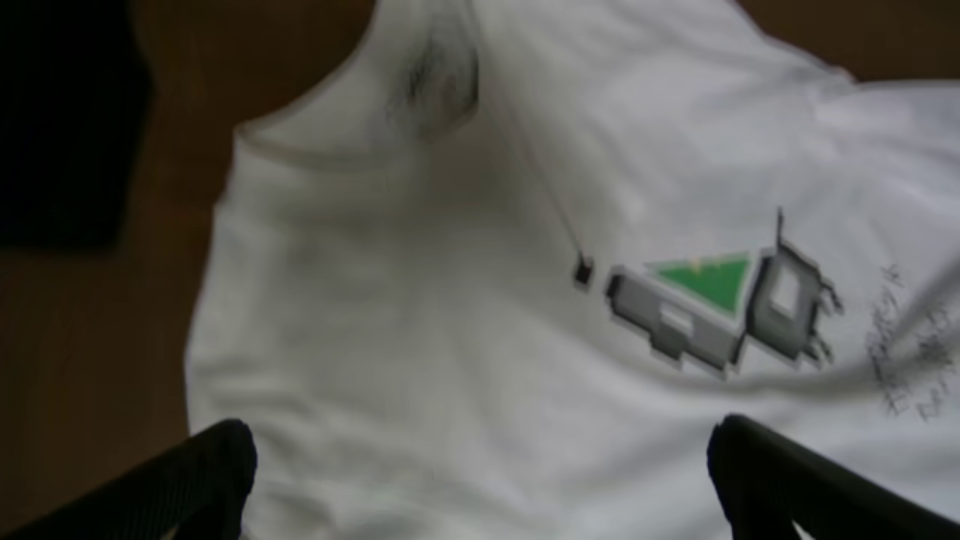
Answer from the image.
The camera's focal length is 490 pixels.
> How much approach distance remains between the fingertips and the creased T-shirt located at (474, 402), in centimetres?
9.9 cm
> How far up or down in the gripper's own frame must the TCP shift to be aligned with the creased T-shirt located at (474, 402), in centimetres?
Down: 7.7 cm
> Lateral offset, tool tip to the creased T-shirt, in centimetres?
Left: 0.3 cm
